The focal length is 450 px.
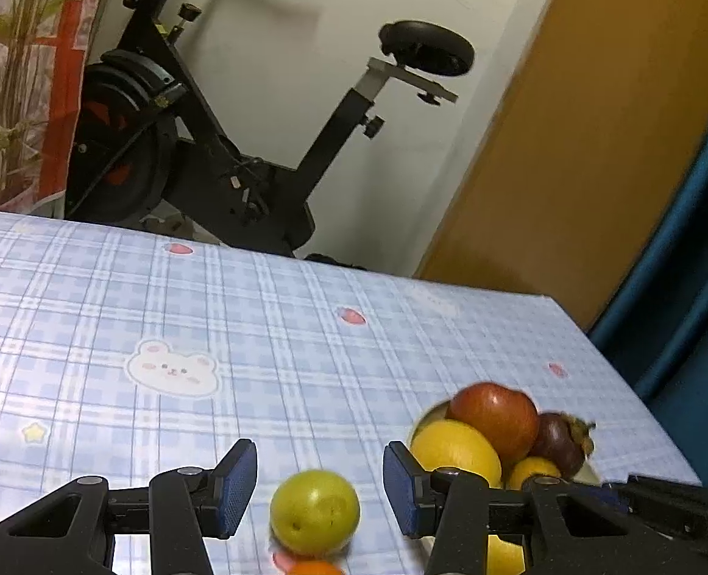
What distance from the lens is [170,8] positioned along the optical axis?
2.932 feet

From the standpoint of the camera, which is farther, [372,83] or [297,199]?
[297,199]

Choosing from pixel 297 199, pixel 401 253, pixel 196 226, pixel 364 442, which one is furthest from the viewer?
pixel 401 253

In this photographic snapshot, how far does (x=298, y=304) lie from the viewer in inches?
16.21

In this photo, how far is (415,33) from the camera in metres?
0.747

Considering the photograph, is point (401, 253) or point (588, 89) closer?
point (588, 89)

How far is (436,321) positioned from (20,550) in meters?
0.458

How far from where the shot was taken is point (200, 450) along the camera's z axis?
24.4cm

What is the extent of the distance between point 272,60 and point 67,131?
0.589 metres

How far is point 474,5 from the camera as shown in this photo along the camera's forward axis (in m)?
1.046

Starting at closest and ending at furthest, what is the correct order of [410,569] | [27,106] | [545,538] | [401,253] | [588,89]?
[545,538], [410,569], [588,89], [27,106], [401,253]

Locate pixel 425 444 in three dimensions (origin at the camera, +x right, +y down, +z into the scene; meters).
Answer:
(0.044, 0.093, 0.259)

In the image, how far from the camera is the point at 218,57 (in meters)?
1.177

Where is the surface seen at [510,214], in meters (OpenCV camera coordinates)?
(0.239, -0.116, 0.664)

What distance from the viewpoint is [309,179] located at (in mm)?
1025

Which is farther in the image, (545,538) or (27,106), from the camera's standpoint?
(27,106)

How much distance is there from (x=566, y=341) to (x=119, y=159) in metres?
1.077

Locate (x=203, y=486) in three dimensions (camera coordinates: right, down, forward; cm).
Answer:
(-3.7, 4.8, 9.9)

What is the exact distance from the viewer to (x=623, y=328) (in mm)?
697

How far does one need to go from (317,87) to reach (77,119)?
2.161 feet

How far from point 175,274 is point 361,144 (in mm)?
979

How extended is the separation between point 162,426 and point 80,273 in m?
0.171

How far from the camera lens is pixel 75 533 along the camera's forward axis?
0.196 ft
